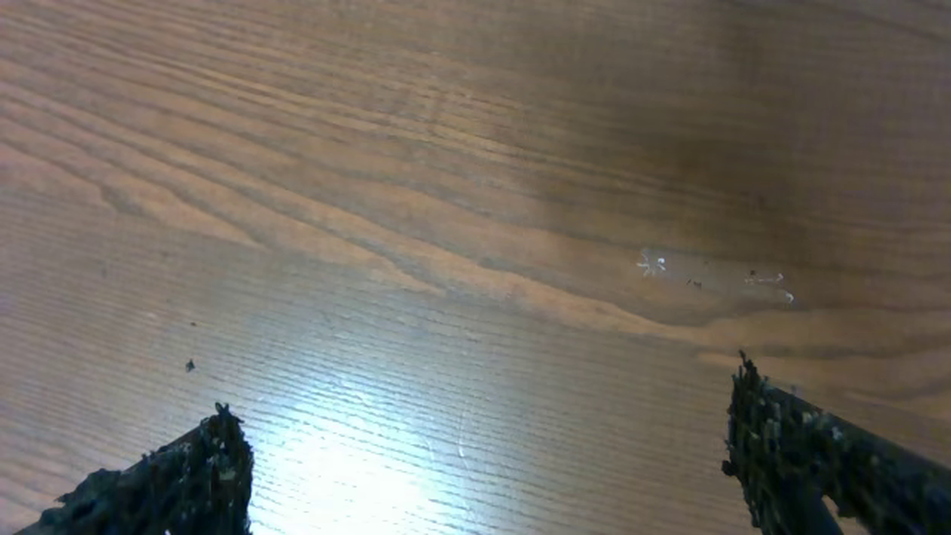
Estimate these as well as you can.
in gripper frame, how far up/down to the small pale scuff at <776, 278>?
It's 40 millimetres down in the gripper's frame.

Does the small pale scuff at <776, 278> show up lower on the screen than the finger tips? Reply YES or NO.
NO.

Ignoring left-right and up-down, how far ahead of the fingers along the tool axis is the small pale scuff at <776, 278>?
157 millimetres in the pointing direction.

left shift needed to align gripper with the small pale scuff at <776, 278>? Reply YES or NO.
NO.

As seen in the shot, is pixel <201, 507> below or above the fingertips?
Pixel <201, 507> appears below the fingertips in the shot.

